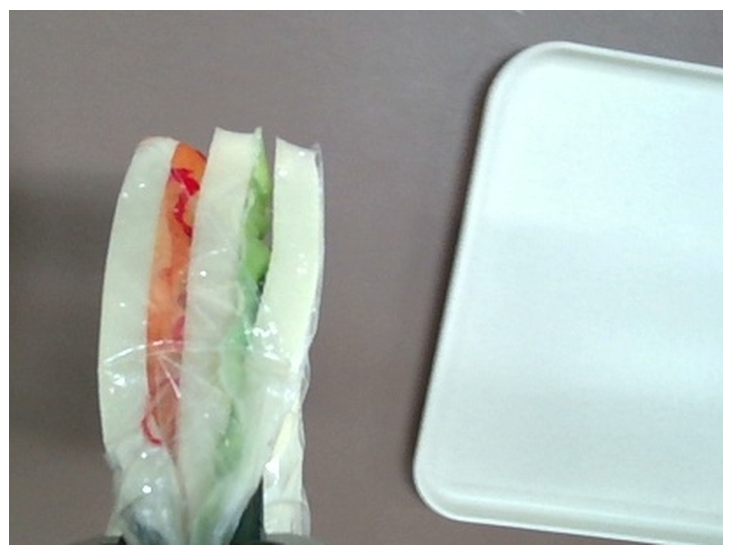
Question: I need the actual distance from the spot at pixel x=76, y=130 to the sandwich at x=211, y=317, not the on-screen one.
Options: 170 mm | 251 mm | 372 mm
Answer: 251 mm

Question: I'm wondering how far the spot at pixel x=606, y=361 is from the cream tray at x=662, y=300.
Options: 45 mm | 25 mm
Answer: 45 mm

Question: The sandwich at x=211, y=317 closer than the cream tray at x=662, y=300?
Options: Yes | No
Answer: Yes

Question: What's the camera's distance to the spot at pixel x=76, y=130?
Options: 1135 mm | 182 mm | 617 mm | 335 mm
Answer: 335 mm

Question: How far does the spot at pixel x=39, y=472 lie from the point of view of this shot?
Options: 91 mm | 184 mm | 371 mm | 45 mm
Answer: 371 mm

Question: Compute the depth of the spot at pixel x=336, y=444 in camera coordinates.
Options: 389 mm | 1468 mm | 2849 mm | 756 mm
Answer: 389 mm

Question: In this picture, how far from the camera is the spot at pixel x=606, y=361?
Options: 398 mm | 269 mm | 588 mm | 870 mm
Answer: 398 mm

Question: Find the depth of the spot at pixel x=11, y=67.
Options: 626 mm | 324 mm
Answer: 324 mm

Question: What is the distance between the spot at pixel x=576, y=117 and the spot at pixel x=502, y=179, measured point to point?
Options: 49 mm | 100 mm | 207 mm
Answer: 49 mm

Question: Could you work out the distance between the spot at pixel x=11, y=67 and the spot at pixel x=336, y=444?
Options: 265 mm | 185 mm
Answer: 265 mm

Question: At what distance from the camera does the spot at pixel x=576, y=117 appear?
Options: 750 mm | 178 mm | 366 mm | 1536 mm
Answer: 366 mm

